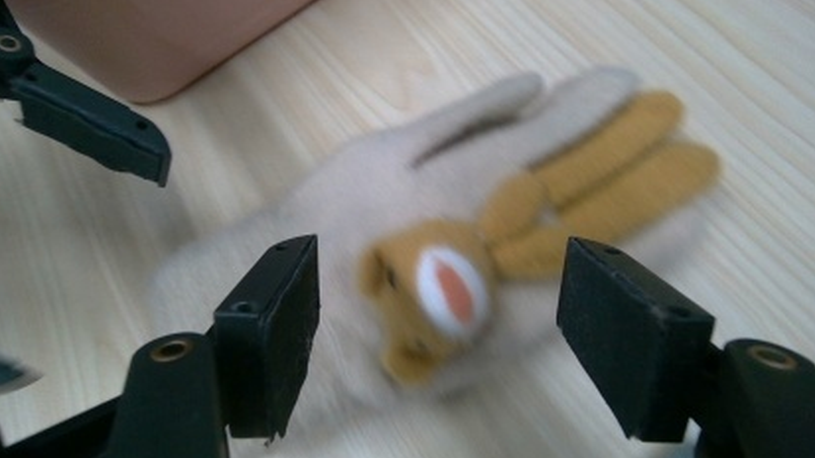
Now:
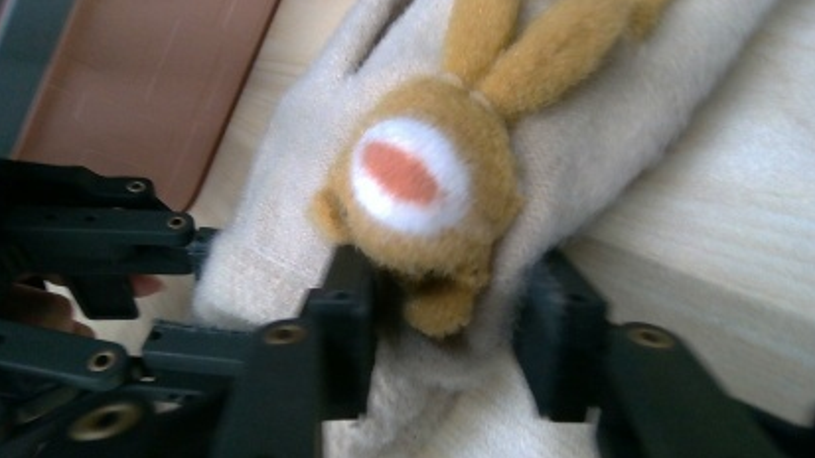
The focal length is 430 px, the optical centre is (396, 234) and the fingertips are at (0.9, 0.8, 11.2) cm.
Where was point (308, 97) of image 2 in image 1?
[374, 162]
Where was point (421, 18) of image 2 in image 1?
[474, 163]
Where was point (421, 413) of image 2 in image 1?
[341, 409]
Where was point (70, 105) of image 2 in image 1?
out of view
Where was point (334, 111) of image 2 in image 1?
[390, 189]
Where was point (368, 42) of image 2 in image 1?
[433, 148]
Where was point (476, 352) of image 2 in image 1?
[404, 393]
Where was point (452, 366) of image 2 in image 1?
[387, 393]
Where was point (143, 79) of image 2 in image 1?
out of view
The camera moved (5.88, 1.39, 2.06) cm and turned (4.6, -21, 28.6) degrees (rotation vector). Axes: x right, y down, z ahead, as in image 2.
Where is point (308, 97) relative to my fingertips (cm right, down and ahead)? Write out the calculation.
Same point in image 1: (374, 162)
Lens distortion: small
With the camera's turn undone = (374, 162) rotated by (-4.6, 21, -28.6) degrees = (504, 174)
Parallax in x = 504 - 308 = 196 px
Pixels from centre = 504 - 396 = 108 px
Depth = (focal length * move right - pixels from centre * move ahead) / parallax = (430 * 5.88 - 108 * 2.06) / 196 = (2528.4 - 222.48) / 196 = 2305.92 / 196 = 11.8 cm
Right of the camera = (x - centre x) * depth / focal length = (308 - 396) * 11.8 / 430 = -2.4 cm
Down from the camera = (y - centre y) * depth / focal length = (97 - 234) * 11.8 / 430 = -3.8 cm
From the fingertips = (right, down, depth) - fingertips = (-2.4, -3.8, 11.8) - (0.9, 0.8, 11.2) = (-3.3, -4.6, 0.6) cm
Between the fingers? no
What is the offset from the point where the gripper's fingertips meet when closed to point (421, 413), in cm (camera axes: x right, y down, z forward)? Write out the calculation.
Same point in image 1: (341, 409)
Lens distortion: small
With the camera's turn undone = (341, 409) rotated by (-4.6, 21, -28.6) degrees = (606, 426)
Parallax in x = 606 - 421 = 185 px
Pixels from centre = 606 - 396 = 210 px
Depth = (focal length * move right - pixels from centre * move ahead) / parallax = (430 * 5.88 - 210 * 2.06) / 185 = (2528.4 - 432.6) / 185 = 2095.8 / 185 = 11.3 cm
Right of the camera = (x - centre x) * depth / focal length = (421 - 396) * 11.3 / 430 = 0.7 cm
Down from the camera = (y - centre y) * depth / focal length = (413 - 234) * 11.3 / 430 = 4.7 cm
From the fingertips = (right, down, depth) - fingertips = (0.7, 4.7, 11.3) - (0.9, 0.8, 11.2) = (-0.2, 3.9, 0.1) cm
Between the fingers? no
